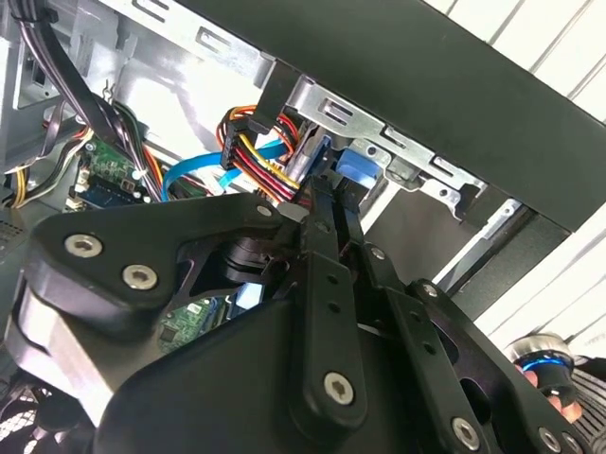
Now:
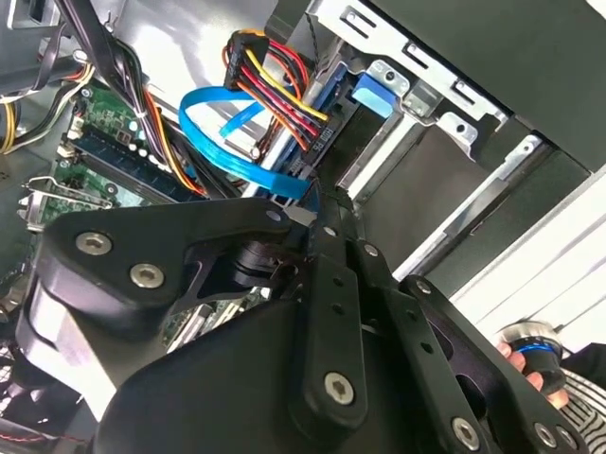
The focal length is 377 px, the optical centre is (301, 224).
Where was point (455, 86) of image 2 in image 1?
[433, 161]
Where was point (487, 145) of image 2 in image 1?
[470, 207]
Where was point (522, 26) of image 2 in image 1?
[490, 109]
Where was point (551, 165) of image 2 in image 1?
[532, 226]
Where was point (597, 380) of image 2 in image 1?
out of view
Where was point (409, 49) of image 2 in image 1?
[386, 132]
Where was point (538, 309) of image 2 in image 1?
[546, 322]
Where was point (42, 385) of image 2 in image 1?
[65, 427]
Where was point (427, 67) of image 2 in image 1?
[404, 147]
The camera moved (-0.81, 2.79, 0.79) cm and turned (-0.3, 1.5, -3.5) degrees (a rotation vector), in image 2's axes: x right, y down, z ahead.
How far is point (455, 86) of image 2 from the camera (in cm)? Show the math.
In image 1: (433, 161)
Lens distortion: small
Without the rotation = (433, 161) rotated by (0.3, -1.5, 3.5) degrees = (426, 167)
Shift in y = 167 - 86 = 81 px
Pixels from centre = 167 - 224 = -57 px
Depth = (focal length * move down - pixels from centre * move ahead) / shift = (377 * 2.79 - (-57) * 0.79) / 81 = (1051.83 - (-45.03)) / 81 = 1096.86 / 81 = 13.5 cm
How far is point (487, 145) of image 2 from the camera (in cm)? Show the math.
In image 1: (470, 207)
Lens distortion: small
Without the rotation = (470, 207) rotated by (0.3, -1.5, 3.5) degrees = (459, 215)
Shift in y = 215 - 145 = 70 px
Pixels from centre = 215 - 224 = -9 px
Depth = (focal length * move down - pixels from centre * move ahead) / shift = (377 * 2.79 - (-9) * 0.79) / 70 = (1051.83 - (-7.11)) / 70 = 1058.94 / 70 = 15.1 cm
